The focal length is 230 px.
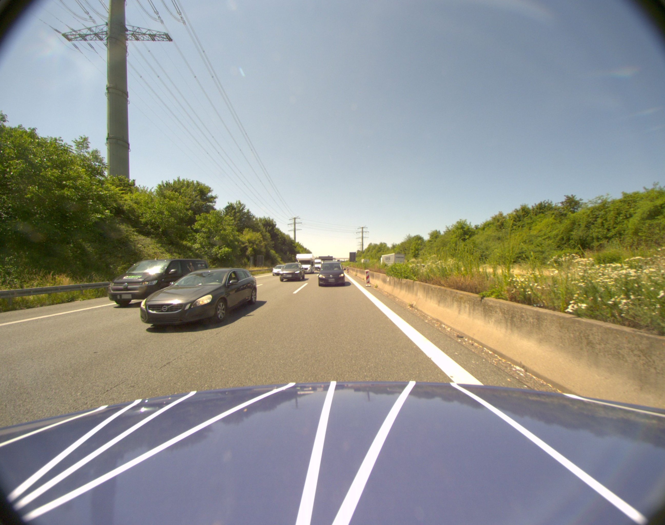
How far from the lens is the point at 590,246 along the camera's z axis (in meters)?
24.6

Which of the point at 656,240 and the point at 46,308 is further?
the point at 656,240

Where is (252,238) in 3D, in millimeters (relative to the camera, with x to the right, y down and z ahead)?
(-17425, -5780, 50101)

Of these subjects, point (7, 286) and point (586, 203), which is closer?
point (7, 286)

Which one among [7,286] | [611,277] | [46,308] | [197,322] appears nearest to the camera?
[611,277]

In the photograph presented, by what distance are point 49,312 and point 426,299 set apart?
14.0m

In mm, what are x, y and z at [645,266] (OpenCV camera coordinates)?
(25678, 142, 19236)

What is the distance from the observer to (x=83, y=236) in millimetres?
15859

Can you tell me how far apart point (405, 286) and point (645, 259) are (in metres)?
25.4

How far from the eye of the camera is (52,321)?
754 cm

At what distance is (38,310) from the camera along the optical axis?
32.4 ft

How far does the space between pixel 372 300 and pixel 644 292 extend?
769 cm

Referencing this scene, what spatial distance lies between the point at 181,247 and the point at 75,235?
12758 mm

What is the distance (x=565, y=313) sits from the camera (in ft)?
10.1

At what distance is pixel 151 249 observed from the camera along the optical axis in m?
23.9

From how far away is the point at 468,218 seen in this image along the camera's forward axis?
5450 centimetres

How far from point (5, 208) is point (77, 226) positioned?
144 inches

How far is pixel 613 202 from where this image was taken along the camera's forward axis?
2379 cm

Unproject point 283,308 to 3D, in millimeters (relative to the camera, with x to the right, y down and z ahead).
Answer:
(-1866, 1621, 8712)

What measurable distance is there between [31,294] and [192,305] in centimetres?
1075

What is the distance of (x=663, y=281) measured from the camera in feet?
7.48

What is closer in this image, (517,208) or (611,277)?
(611,277)

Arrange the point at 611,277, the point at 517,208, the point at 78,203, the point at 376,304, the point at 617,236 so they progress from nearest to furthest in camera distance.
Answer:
1. the point at 611,277
2. the point at 376,304
3. the point at 78,203
4. the point at 617,236
5. the point at 517,208
